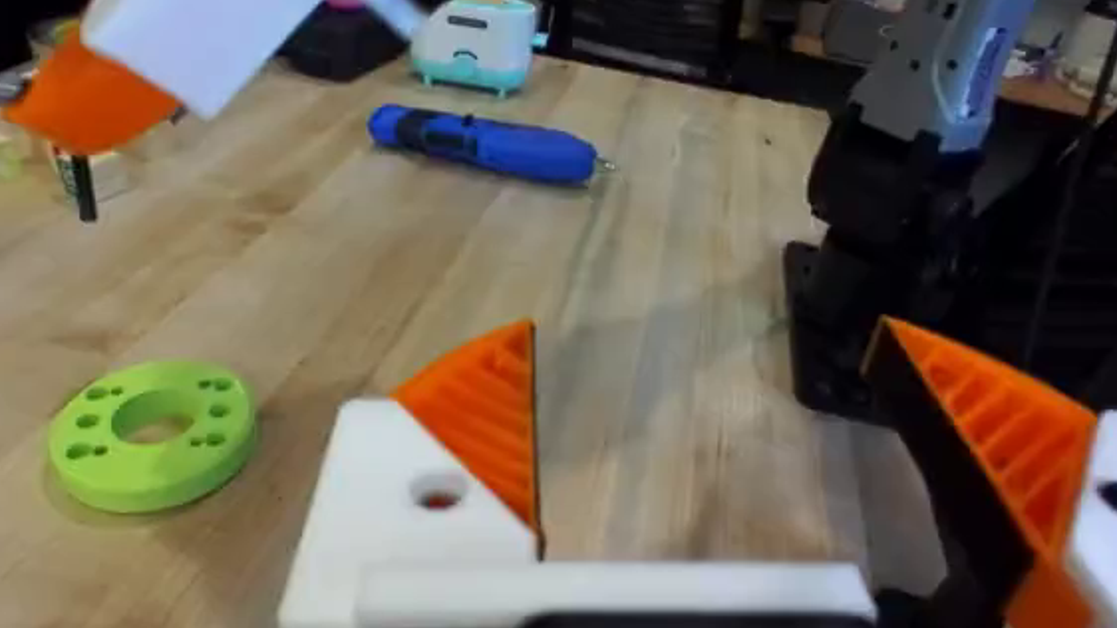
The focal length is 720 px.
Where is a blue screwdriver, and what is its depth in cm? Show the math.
Location: (533, 154)
Opposite edges: (368, 125), (611, 165)
Apparent size = sqrt((611 - 368)^2 + (165 - 125)^2) = 246 px
True size: about 22.8 cm
Distance from the camera = focal length * true size / apparent size = 720 * 22.8 / 246 = 66.7 cm
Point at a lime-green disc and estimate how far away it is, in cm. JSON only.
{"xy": [128, 475], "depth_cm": 31.8}
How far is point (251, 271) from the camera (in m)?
0.485
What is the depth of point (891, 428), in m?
0.430
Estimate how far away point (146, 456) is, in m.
0.327
